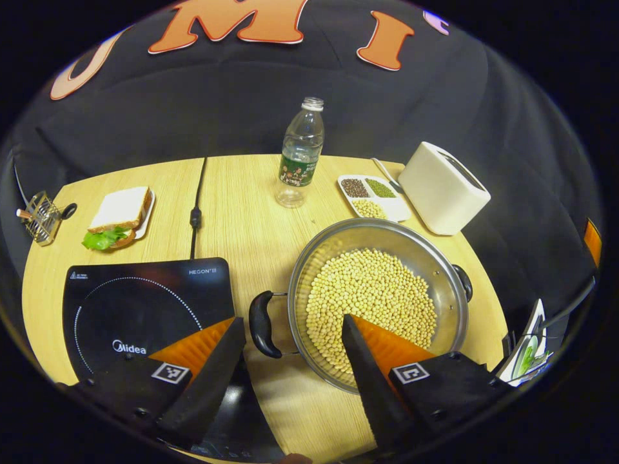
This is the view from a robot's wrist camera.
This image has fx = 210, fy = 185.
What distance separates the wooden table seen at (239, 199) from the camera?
approximately 34.1 cm
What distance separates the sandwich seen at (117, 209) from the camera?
approximately 21.8 cm
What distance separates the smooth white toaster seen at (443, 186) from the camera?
approximately 35.4 cm
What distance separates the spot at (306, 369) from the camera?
approximately 18.9 cm
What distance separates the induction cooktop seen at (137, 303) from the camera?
approximately 15.1 cm
